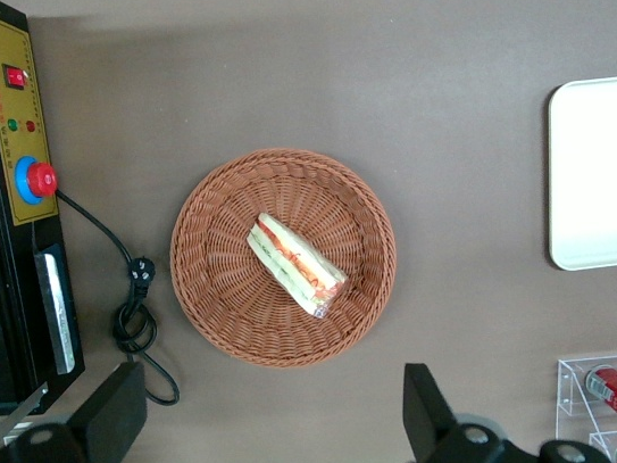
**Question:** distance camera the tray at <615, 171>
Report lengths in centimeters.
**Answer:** 61.9 cm

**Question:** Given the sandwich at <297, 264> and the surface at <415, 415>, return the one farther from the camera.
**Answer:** The sandwich at <297, 264>

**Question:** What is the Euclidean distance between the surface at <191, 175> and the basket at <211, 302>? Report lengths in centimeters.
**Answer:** 17.5 cm

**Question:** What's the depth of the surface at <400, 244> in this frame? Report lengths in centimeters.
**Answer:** 63.2 cm

